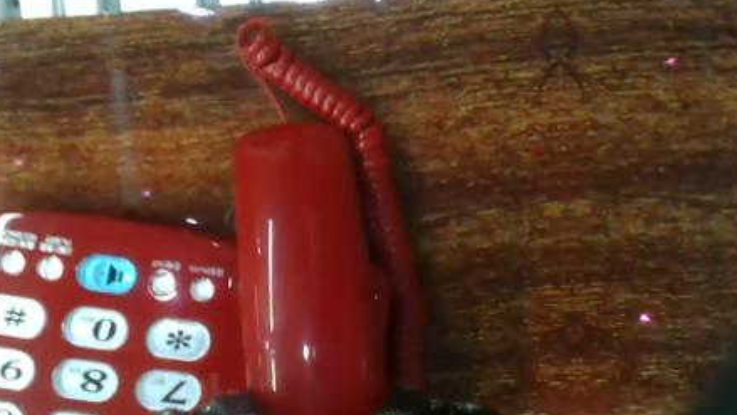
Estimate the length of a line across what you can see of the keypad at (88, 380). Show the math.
True span ≈ 2.3 cm
Edges: (54, 376), (118, 384)
Apparent span = √((118 − 54)² + (384 − 376)²) = 64 px
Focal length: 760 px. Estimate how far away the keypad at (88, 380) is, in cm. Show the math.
Depth = focal length × true span / apparent span = 760 × 2.3 / 64 = 27.3 cm
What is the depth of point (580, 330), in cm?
31.6
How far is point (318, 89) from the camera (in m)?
0.297
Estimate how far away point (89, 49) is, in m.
0.305
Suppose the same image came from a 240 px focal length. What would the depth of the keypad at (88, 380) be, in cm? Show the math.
Depth = focal length × true span / apparent span = 240 × 2.3 / 64 = 8.6 cm
